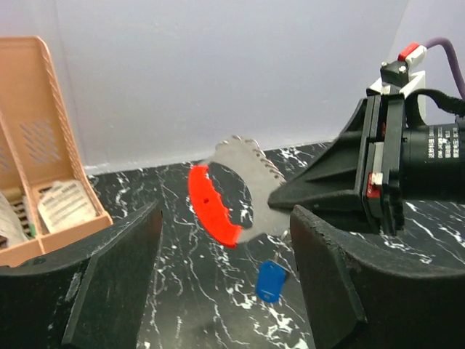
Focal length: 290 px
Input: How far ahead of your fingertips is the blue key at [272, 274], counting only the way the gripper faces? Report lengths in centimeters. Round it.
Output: roughly 1 cm
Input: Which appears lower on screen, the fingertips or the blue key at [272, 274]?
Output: the blue key at [272, 274]
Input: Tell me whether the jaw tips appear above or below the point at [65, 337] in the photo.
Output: above
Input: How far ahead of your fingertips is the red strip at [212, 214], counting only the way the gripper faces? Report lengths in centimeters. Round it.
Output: roughly 6 cm
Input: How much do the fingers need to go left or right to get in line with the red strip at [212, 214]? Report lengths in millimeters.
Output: 12 mm to the left
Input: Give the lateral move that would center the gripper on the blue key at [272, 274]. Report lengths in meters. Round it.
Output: 0.04 m to the right
